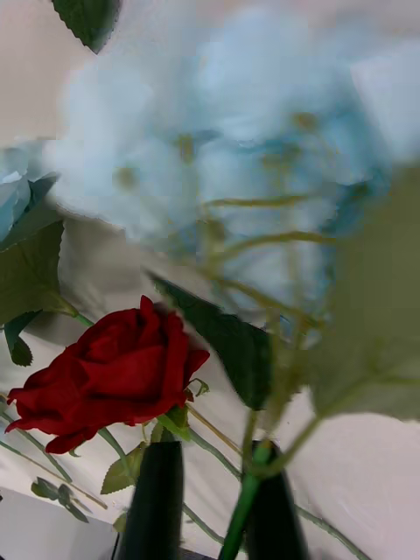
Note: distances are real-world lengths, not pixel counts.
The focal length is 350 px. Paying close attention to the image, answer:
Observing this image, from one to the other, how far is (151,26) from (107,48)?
0.081 ft

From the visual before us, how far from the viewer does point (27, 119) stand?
18.7 cm

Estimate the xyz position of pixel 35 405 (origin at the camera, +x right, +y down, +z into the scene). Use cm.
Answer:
(-11.9, 8.7, 23.9)

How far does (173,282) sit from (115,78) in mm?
107

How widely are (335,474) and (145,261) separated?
0.20 m

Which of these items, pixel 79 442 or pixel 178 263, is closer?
pixel 178 263

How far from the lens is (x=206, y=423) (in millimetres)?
272

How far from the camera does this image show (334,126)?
0.354 ft

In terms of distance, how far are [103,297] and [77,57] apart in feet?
0.47

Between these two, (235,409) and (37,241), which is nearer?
(37,241)

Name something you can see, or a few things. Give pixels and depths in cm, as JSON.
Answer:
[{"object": "red rose", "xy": [109, 375], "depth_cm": 18.0}]

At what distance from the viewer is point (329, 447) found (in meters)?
0.22

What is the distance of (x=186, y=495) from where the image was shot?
369mm

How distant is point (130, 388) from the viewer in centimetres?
18.0

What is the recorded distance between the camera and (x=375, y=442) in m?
0.20

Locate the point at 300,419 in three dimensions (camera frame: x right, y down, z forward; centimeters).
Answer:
(6.1, 8.9, 22.1)

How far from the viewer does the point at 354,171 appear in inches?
4.35

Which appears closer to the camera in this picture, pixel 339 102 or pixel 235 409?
pixel 339 102
